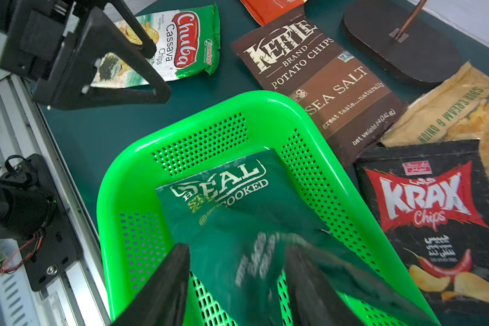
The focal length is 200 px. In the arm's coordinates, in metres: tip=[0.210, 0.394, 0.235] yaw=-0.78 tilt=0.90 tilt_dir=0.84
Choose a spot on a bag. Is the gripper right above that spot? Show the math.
Bag: at (236, 210)
Spot straight below the gripper: (243, 246)
Offset right in the picture ~ -0.006 m
Offset up in the picture ~ 0.035 m
Picture right, in the arm's axes = (cos(yaw), sin(yaw)) = (cos(-0.78), sin(-0.78)) = (0.711, -0.703)
Picture up, in the arm's axes = (-sin(yaw), cos(yaw)) = (0.703, 0.711)
Move = offset right * picture right + offset up * picture up = -0.006 * (0.711, -0.703) + 0.035 * (0.703, 0.711) = (0.020, 0.029) m
New position = tip + move = (0.210, 0.394) + (0.020, 0.029) = (0.230, 0.423) m
Length of the move = sqrt(0.020**2 + 0.029**2) = 0.035 m
Lined up (within 0.02 m)? 0.035 >= 0.02, so no
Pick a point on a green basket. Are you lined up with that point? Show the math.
Green basket: at (260, 120)
Spot straight below the gripper: (243, 246)
Offset right in the picture ~ 0.027 m
Offset up in the picture ~ 0.155 m
Picture right, in the arm's axes = (cos(yaw), sin(yaw)) = (cos(-0.78), sin(-0.78)) = (0.711, -0.703)
Picture up, in the arm's axes = (-sin(yaw), cos(yaw)) = (0.703, 0.711)
Move = offset right * picture right + offset up * picture up = 0.027 * (0.711, -0.703) + 0.155 * (0.703, 0.711) = (0.128, 0.091) m
New position = tip + move = (0.210, 0.394) + (0.128, 0.091) = (0.338, 0.485) m
Length of the move = sqrt(0.128**2 + 0.091**2) = 0.157 m
Lined up (within 0.02 m)? 0.157 >= 0.02, so no
